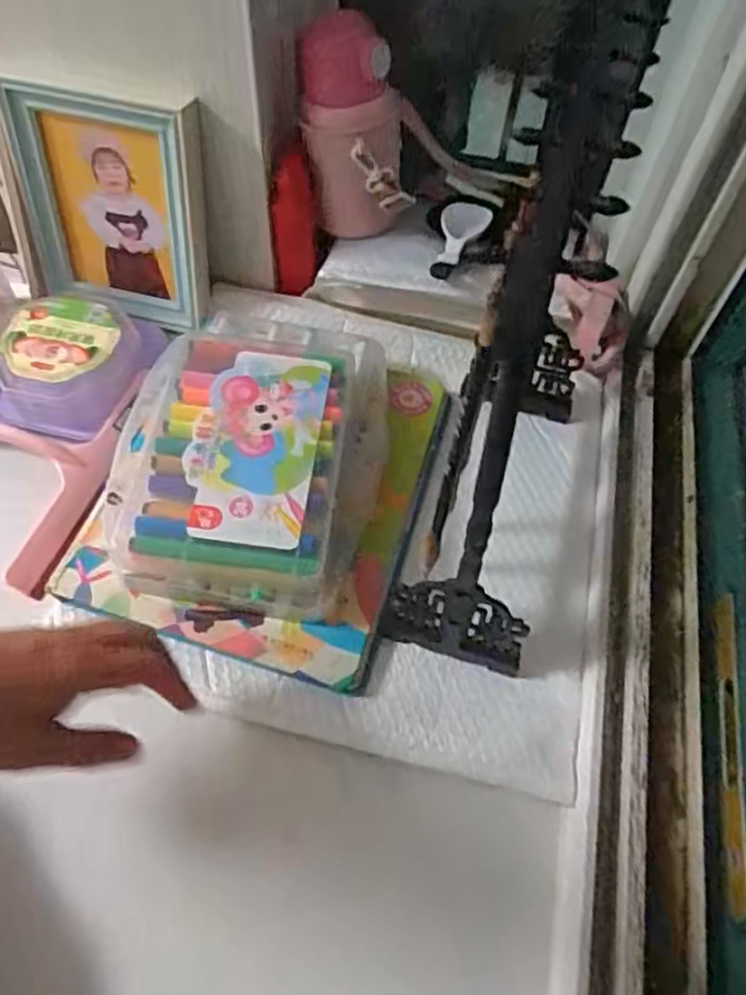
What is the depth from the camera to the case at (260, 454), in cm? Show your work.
Edges: (247, 322), (247, 612)
Actual span parallel to the image plane: about 22.7 cm
Apparent span = 612 - 322 = 290 px
Focal length: about 680 px
Depth = focal length * actual span / apparent span = 680 * 22.7 / 290 = 53.2 cm
